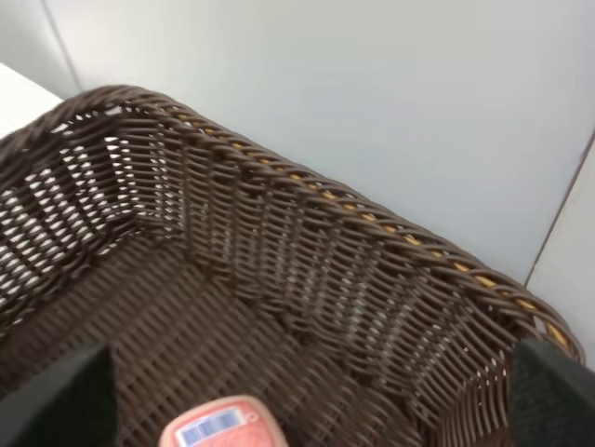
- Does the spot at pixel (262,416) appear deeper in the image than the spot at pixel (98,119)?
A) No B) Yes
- A
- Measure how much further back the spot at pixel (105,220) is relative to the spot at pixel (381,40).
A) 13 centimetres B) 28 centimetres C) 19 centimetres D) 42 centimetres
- A
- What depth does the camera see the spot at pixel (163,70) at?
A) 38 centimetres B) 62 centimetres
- A
